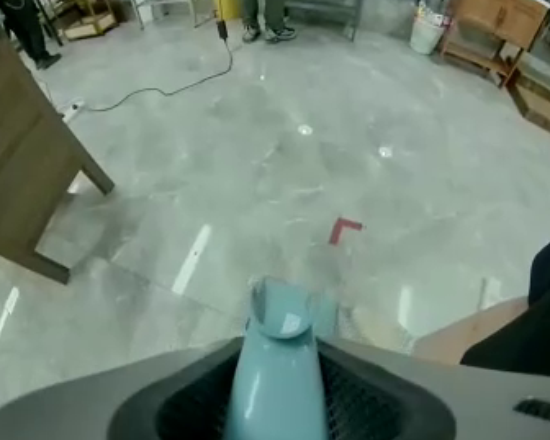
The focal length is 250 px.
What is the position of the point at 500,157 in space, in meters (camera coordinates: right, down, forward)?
(1.208, -0.332, 1.036)

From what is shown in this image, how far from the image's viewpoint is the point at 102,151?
104.1cm

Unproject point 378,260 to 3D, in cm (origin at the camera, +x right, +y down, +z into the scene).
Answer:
(35.0, 13.8, 79.1)

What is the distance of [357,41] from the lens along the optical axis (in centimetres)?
157.3

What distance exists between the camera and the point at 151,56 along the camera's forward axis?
1498 mm

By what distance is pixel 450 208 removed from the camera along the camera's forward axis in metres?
0.888

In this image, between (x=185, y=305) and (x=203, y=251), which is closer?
(x=185, y=305)

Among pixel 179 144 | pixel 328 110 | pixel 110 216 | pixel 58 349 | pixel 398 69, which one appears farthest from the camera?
pixel 398 69

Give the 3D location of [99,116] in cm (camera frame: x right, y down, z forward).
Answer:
(-100.6, -59.2, 117.3)

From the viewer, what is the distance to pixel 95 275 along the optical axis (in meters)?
0.756

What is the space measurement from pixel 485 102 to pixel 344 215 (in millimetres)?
1475

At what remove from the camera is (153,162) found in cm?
99.4

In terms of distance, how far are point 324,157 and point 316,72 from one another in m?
0.696

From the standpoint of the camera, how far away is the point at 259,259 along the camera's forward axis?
2.607ft

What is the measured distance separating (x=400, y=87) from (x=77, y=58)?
267.0 cm

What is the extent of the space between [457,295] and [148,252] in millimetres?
1088

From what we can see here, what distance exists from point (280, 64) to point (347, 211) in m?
1.073

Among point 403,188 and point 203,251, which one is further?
point 403,188

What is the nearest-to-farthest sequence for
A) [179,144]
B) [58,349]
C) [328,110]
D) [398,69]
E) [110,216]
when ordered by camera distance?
[58,349], [110,216], [179,144], [328,110], [398,69]

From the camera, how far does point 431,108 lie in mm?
1195

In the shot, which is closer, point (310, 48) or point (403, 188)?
point (403, 188)

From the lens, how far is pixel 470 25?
1311mm

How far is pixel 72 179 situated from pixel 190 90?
0.822 m
